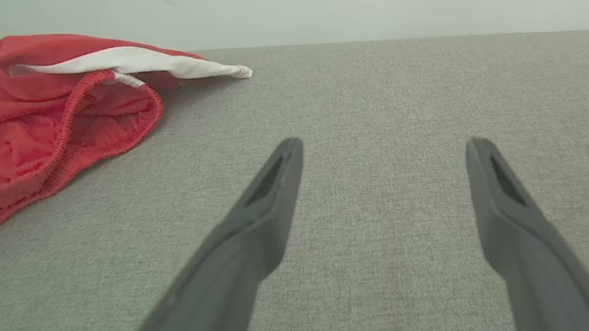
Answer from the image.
1. So which is further, the surface at column 21, row 224 or the surface at column 272, row 248?
The surface at column 21, row 224 is more distant.
2. What distance is the surface at column 586, row 311 from the camera at? (Unit: meters)
That's 0.057 metres.
3. Would you say the surface at column 244, row 70 lies more than 0.2 metres from where the camera is? (yes/no)
yes
